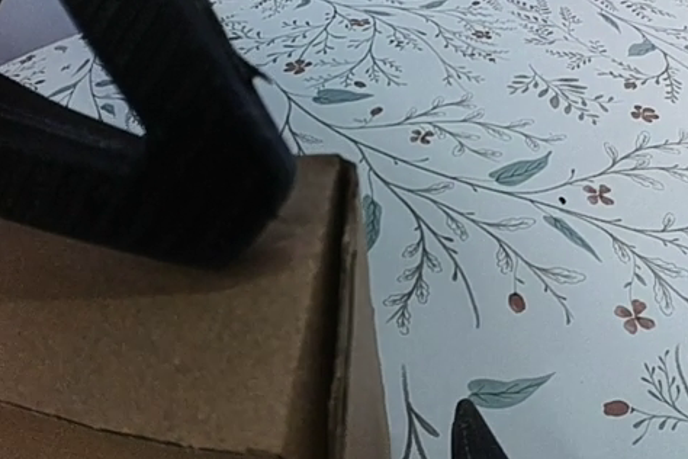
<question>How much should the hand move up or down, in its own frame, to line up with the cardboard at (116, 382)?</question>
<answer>up by 2.0 inches</answer>
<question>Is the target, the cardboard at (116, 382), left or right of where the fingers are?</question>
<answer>left</answer>
